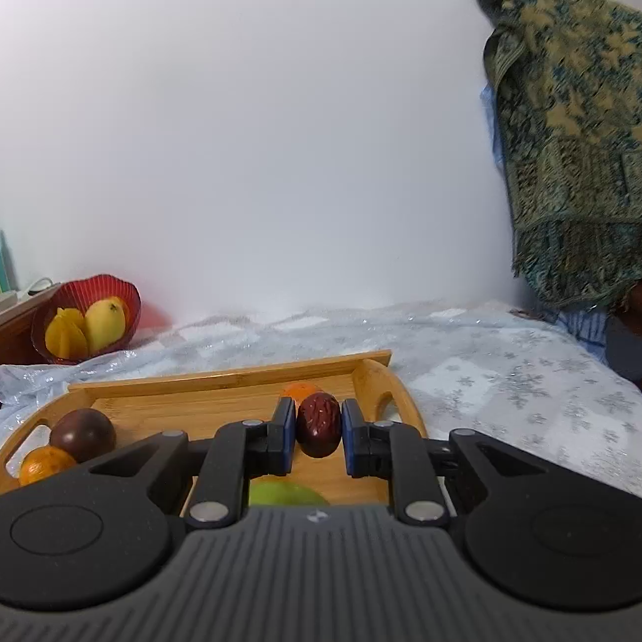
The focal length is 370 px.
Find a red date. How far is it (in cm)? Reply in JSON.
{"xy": [318, 430], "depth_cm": 12.2}
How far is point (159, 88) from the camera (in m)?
0.564
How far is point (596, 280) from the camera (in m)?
0.507
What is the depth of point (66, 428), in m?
0.248
